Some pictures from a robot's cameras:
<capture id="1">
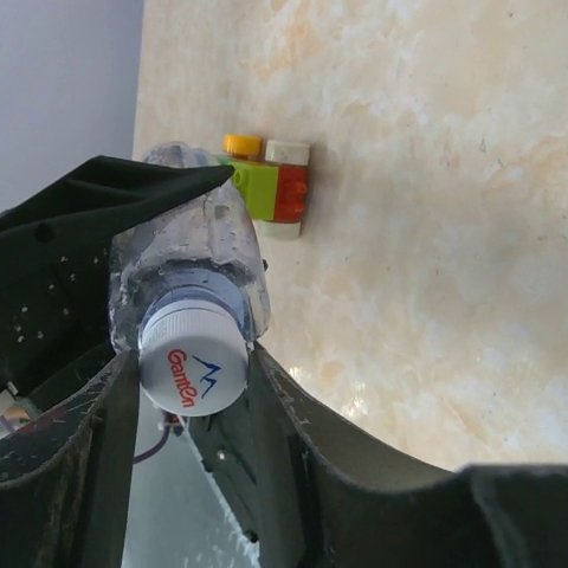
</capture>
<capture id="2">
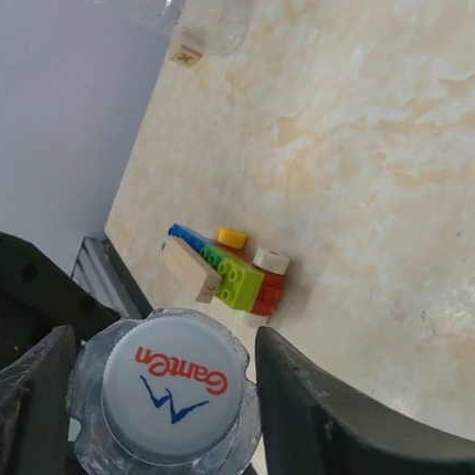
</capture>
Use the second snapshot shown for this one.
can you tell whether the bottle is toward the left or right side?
Left.

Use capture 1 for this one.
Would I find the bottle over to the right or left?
Left.

